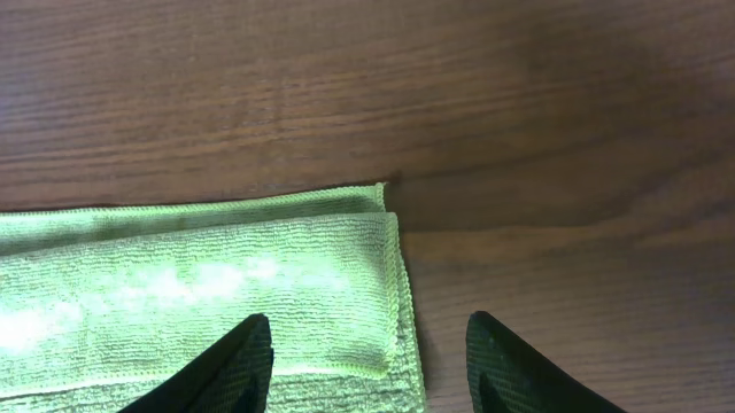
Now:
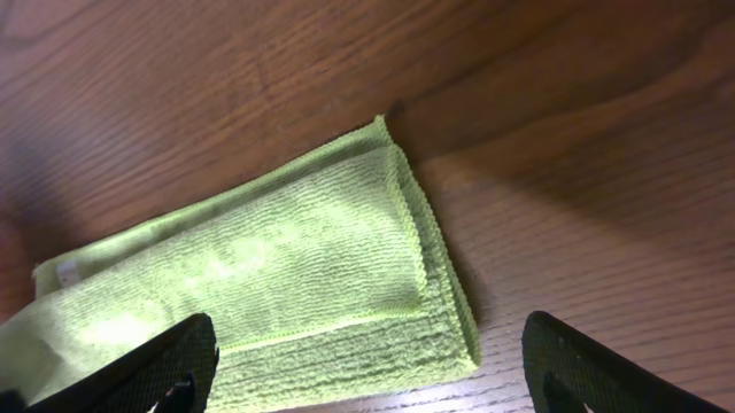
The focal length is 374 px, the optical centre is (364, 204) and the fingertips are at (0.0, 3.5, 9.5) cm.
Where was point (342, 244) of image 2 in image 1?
[316, 291]
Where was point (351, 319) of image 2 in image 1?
[306, 367]
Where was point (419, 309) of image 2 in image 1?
[383, 371]
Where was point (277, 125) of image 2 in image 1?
[278, 156]
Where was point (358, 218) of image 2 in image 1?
[343, 272]
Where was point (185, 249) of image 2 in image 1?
[139, 257]
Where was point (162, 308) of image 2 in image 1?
[78, 313]
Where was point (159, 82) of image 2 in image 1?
[158, 72]
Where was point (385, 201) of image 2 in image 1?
[376, 264]
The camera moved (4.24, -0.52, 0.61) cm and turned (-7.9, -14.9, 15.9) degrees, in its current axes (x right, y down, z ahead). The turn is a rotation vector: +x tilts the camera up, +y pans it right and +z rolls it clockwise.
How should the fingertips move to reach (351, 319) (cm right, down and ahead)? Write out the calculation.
Same point in image 1: (306, 367)
Lens distortion: small
Corrected for the turn = (306, 367) rotated by (7.9, 14.9, -15.9) degrees = (441, 306)
Shift in x = 441 - 351 = 90 px
Pixels from centre = 441 - 364 = 77 px
Depth = (focal length × move right - pixels from centre × move ahead) / shift = (374 × 4.24 - 77 × 0.61) / 90 = (1585.76 - 46.97) / 90 = 1538.79 / 90 = 17.1 cm
Right of the camera = (x - centre x) × depth / focal length = (351 - 364) × 17.1 / 374 = -0.6 cm
Down from the camera = (y - centre y) × depth / focal length = (319 - 204) × 17.1 / 374 = 5.3 cm
Offset = (right, down, depth) - fingertips = (-0.6, 5.3, 17.1) - (0.0, 3.5, 9.5) = (-0.6, 1.8, 7.6) cm
Between the fingers? no
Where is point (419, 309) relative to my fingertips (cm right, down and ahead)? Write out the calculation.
Same point in image 1: (383, 371)
Lens distortion: small
Corrected for the turn = (383, 371) rotated by (7.9, 14.9, -15.9) degrees = (519, 296)
Shift in x = 519 - 419 = 100 px
Pixels from centre = 519 - 364 = 155 px
Depth = (focal length × move right - pixels from centre × move ahead) / shift = (374 × 4.24 - 155 × 0.61) / 100 = (1585.76 - 94.55) / 100 = 1491.21 / 100 = 14.9 cm
Right of the camera = (x - centre x) × depth / focal length = (419 - 364) × 14.9 / 374 = 2.2 cm
Down from the camera = (y - centre y) × depth / focal length = (309 - 204) × 14.9 / 374 = 4.2 cm
Offset = (right, down, depth) - fingertips = (2.2, 4.2, 14.9) - (0.0, 3.5, 9.5) = (2.2, 0.7, 5.4) cm
Between the fingers? no
